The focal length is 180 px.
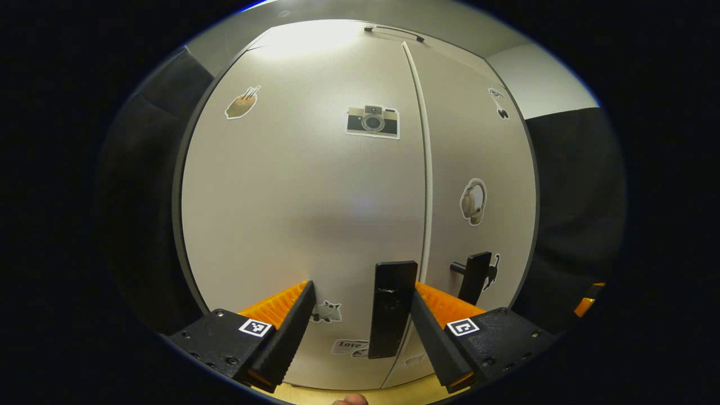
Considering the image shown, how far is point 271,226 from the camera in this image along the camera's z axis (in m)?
0.139

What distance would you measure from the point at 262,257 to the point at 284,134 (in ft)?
0.417

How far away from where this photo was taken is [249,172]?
136 mm

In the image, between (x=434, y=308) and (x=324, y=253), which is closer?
(x=434, y=308)

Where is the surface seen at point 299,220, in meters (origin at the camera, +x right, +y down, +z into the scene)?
(-0.050, 0.014, 0.143)

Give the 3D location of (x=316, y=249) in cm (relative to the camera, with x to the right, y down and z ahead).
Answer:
(-3.6, 4.2, 14.5)

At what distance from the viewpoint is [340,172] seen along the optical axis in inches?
5.86

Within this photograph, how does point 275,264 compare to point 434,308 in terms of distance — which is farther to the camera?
point 275,264

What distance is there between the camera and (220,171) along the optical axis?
131mm

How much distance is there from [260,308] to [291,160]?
0.134 meters

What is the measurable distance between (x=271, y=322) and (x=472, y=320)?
11.4cm

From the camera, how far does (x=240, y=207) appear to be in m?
0.135

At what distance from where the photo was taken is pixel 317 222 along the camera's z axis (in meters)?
0.145

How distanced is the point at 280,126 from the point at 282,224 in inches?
4.02

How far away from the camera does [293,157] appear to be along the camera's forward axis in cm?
14.3

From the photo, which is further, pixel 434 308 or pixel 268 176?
pixel 268 176

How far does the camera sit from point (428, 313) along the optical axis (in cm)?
8.9

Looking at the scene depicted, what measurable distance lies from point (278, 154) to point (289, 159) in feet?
0.043

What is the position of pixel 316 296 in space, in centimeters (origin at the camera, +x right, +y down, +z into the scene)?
(-4.0, 9.6, 14.3)

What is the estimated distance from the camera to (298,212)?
143 mm
